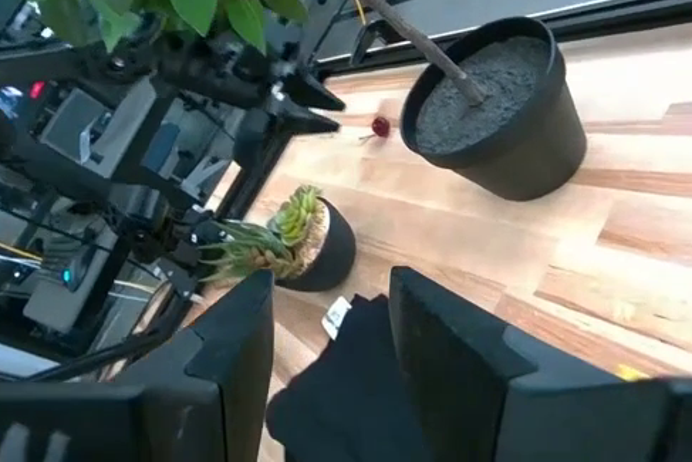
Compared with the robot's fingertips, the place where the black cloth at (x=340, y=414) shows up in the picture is lower.
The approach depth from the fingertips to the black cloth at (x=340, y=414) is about 19 centimeters.
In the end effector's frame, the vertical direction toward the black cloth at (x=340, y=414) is down.
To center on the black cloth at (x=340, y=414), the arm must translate right.
